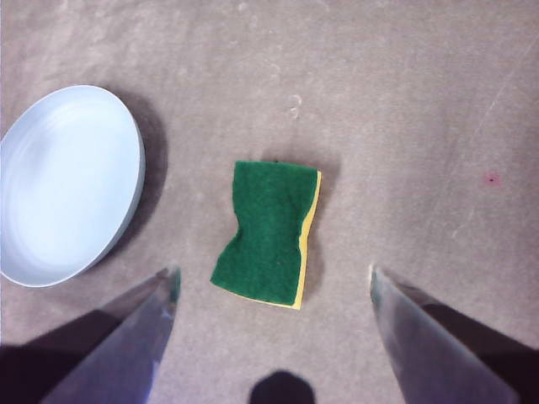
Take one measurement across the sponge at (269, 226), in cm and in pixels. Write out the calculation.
Physical size ≈ 10.0 cm
Endpoints: (254, 299), (283, 163)
Apparent size = √((283 − 254)² + (299 − 163)²) = 139 px
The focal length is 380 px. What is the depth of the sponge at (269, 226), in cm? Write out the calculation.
Depth = focal length × physical size ÷ apparent size = 380 × 10.0 ÷ 139 = 27.3 cm
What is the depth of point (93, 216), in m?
0.367
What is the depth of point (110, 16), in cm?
43.4
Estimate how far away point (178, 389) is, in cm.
30.4
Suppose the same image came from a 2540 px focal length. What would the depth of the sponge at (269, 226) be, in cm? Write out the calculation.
Depth = focal length × physical size ÷ apparent size = 2540 × 10.0 ÷ 139 = 182.7 cm
